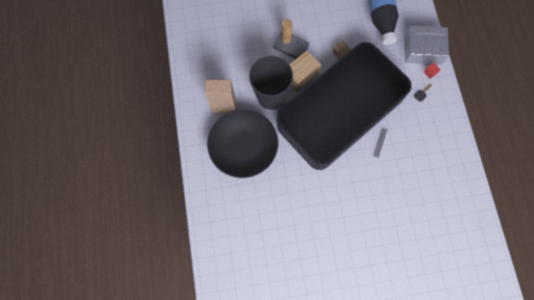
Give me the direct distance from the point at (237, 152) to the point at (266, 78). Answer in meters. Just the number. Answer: 0.172
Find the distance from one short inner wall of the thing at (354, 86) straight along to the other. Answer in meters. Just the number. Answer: 0.264
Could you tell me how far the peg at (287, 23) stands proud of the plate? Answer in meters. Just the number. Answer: 0.063
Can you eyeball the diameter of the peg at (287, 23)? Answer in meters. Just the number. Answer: 0.022
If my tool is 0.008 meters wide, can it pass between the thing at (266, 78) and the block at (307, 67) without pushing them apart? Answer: yes
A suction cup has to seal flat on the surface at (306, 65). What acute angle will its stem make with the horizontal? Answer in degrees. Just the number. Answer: 90
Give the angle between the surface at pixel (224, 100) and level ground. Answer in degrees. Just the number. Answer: 90
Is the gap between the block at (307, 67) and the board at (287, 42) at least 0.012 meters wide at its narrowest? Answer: no
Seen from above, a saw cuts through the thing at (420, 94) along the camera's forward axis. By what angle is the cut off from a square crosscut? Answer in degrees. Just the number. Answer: 45
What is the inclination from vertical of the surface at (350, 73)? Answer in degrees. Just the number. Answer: 90
